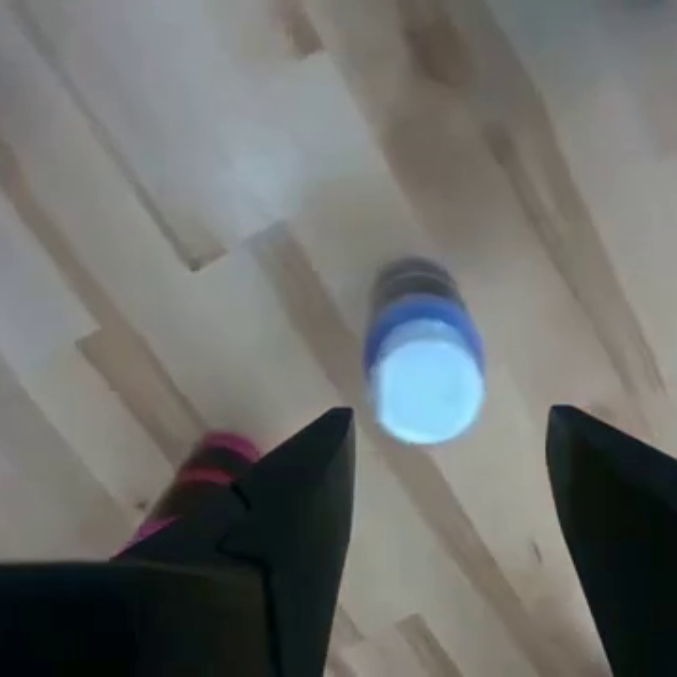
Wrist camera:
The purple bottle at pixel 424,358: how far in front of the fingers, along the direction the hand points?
~39 mm
